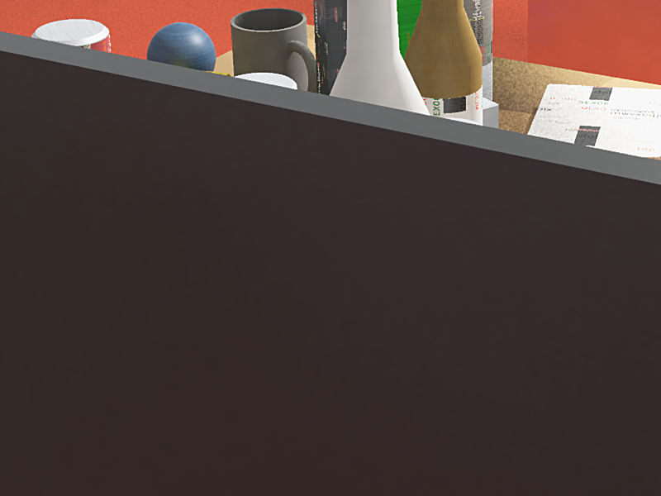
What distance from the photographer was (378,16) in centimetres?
104.8

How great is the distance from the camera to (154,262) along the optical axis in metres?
0.77

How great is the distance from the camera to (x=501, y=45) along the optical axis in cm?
373.9

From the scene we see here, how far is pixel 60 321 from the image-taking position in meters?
0.82

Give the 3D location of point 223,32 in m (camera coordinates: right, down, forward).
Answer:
(-0.235, -0.473, 3.889)

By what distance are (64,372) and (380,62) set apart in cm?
32.4

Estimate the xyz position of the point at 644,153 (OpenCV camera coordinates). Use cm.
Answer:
(26.2, -7.9, 147.5)

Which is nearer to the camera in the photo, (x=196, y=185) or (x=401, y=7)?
(x=196, y=185)

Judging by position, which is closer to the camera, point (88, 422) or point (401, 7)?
point (88, 422)

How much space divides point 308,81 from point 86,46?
214mm

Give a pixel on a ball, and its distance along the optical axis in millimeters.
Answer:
[183,47], 1669 millimeters

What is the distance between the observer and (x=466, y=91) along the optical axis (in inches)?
52.96

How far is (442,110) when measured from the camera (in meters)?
1.35

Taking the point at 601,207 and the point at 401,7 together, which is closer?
the point at 601,207

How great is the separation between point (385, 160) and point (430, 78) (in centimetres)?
67.1

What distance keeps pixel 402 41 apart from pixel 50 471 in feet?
2.94

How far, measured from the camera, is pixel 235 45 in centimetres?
161.4

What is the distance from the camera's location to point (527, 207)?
648 mm
